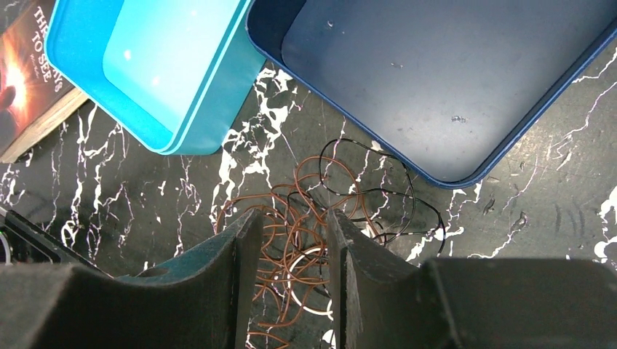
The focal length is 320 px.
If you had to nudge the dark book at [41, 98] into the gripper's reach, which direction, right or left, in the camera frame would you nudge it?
Right
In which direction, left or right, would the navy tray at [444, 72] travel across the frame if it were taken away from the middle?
Right
